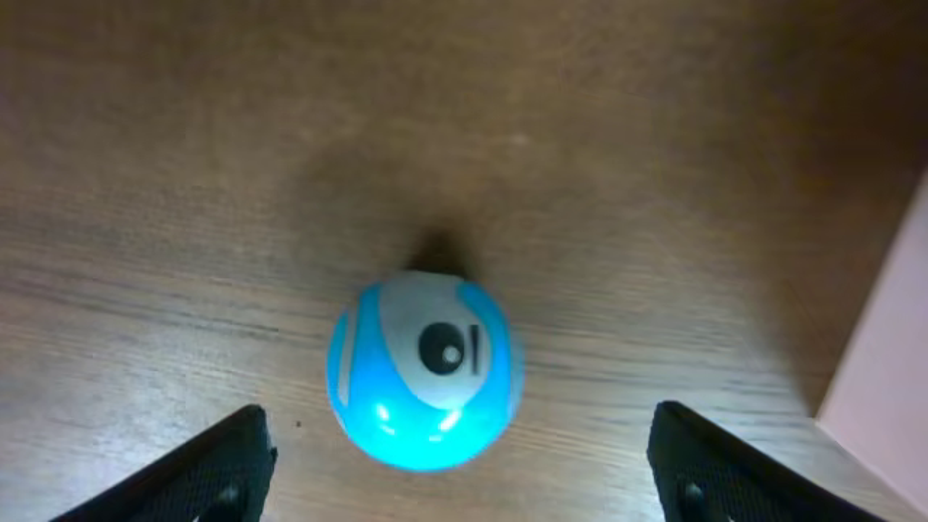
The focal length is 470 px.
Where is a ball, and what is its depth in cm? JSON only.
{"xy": [424, 364], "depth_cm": 12.0}
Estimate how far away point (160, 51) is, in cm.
16.1
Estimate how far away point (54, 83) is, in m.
0.17
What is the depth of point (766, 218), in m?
0.16
